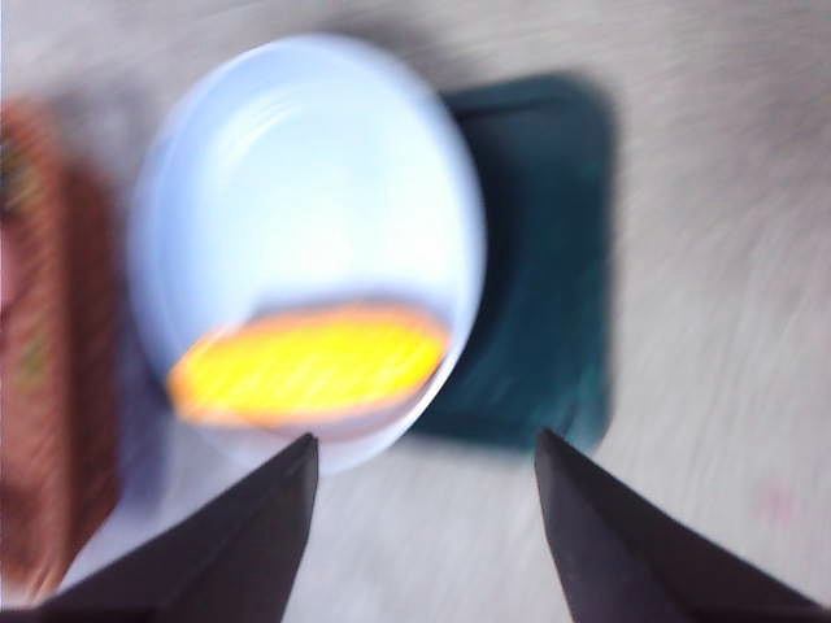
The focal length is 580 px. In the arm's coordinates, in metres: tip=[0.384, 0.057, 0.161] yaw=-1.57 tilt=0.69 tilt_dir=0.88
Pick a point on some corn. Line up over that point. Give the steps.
Corn: pixel (312, 364)
Going straight down, the gripper lands at: (599, 400)
Offset right in the image ≈ -0.108 m
Offset up in the image ≈ 0.011 m
Image right, in the arm's axes = (cos(yaw), sin(yaw)) = (cos(-1.57), sin(-1.57)) = (0.001, -1.000)
Image up, in the arm's axes = (-sin(yaw), cos(yaw)) = (1.000, 0.001)
Move = offset right · image right + offset up · image up = -0.108 · (0.001, -1.000) + 0.011 · (1.000, 0.001) = (0.011, 0.108) m
Target = tip + move = (0.384, 0.057) + (0.011, 0.108) = (0.395, 0.165) m
Length of the move = √(0.011² + 0.108²) = 0.109 m
Lined up already (within 0.02 m)? 0.109 ≥ 0.02, so no
